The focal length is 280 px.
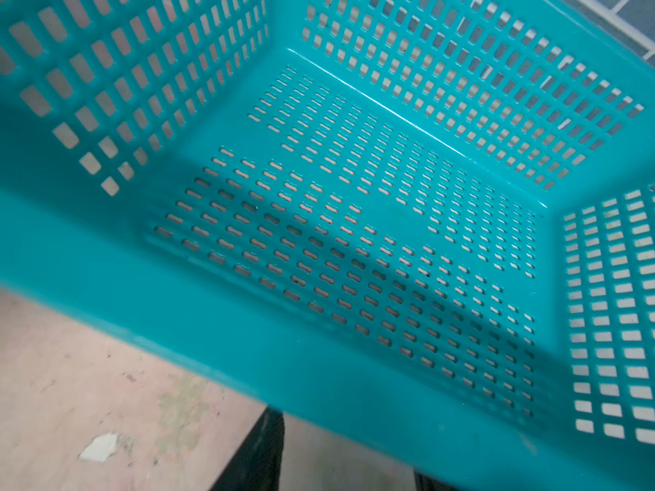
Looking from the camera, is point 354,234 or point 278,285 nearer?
point 278,285

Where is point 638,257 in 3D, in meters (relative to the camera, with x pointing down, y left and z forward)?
(0.007, -0.191, 0.159)

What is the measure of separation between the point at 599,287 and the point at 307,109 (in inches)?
8.74

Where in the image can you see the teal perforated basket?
(241,331)

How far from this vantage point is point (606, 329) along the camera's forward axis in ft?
0.49

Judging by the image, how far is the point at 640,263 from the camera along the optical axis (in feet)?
0.51

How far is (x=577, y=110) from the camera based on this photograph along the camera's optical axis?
0.600 ft

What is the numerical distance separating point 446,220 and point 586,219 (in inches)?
4.53

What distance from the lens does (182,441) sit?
0.12 m

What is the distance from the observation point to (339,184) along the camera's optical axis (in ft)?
0.59

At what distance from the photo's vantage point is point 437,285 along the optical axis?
0.538 feet

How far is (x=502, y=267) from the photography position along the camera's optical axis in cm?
18.5

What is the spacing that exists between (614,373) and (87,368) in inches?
10.06

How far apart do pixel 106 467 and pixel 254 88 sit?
0.20m

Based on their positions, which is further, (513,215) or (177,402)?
(513,215)

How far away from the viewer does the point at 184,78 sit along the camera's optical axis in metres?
0.15

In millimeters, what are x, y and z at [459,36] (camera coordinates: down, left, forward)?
(-129, -88, 182)

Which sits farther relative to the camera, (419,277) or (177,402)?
(419,277)
